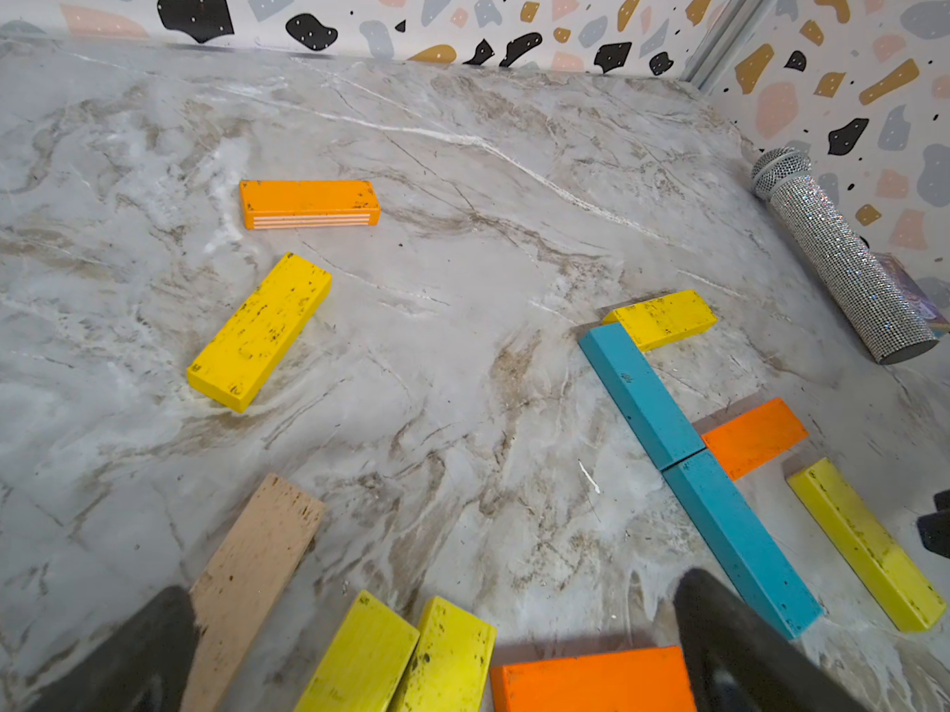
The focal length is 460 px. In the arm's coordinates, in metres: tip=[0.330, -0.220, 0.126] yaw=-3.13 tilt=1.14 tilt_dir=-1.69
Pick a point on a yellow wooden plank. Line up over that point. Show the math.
Yellow wooden plank: pixel (872, 552)
Where the gripper would land: (345, 657)
Gap right in the picture ≈ 0.300 m
Gap up in the picture ≈ 0.055 m
Picture right, in the arm's axes = (cos(yaw), sin(yaw)) = (cos(-3.13), sin(-3.13)) = (-1.000, -0.012)
Picture up, in the arm's axes = (-sin(yaw), cos(yaw)) = (0.012, -1.000)
Move = gap right · picture right + gap up · picture up = 0.300 · (-1.000, -0.012) + 0.055 · (0.012, -1.000) = (-0.299, -0.059) m
New position = tip + move = (0.330, -0.220) + (-0.299, -0.059) = (0.031, -0.279) m
Distance to move = √((-0.299)² + (-0.059)²) = 0.305 m
Lined up to begin with (within 0.02 m)? 0.305 ≥ 0.02, so no
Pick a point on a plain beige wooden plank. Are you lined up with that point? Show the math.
Plain beige wooden plank: pixel (254, 563)
Where the gripper would land: (345, 657)
Gap right in the picture ≈ -0.039 m
Gap up in the picture ≈ 0.028 m
Picture right, in the arm's axes = (cos(yaw), sin(yaw)) = (cos(-3.13), sin(-3.13)) = (-1.000, -0.012)
Picture up, in the arm's axes = (-sin(yaw), cos(yaw)) = (0.012, -1.000)
Move = gap right · picture right + gap up · picture up = -0.039 · (-1.000, -0.012) + 0.028 · (0.012, -1.000) = (0.039, -0.028) m
New position = tip + move = (0.330, -0.220) + (0.039, -0.028) = (0.369, -0.248) m
Distance to move = √(0.039² + (-0.028)²) = 0.048 m
Lined up (within 0.02 m)? 0.048 ≥ 0.02, so no
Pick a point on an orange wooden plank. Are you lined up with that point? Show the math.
Orange wooden plank: pixel (744, 443)
Where the gripper would land: (345, 657)
Gap right in the picture ≈ 0.234 m
Gap up in the picture ≈ 0.109 m
Picture right, in the arm's axes = (cos(yaw), sin(yaw)) = (cos(-3.13), sin(-3.13)) = (-1.000, -0.012)
Picture up, in the arm's axes = (-sin(yaw), cos(yaw)) = (0.012, -1.000)
Move = gap right · picture right + gap up · picture up = 0.234 · (-1.000, -0.012) + 0.109 · (0.012, -1.000) = (-0.233, -0.112) m
New position = tip + move = (0.330, -0.220) + (-0.233, -0.112) = (0.097, -0.332) m
Distance to move = √((-0.233)² + (-0.112)²) = 0.259 m
Lined up (within 0.02 m)? 0.259 ≥ 0.02, so no
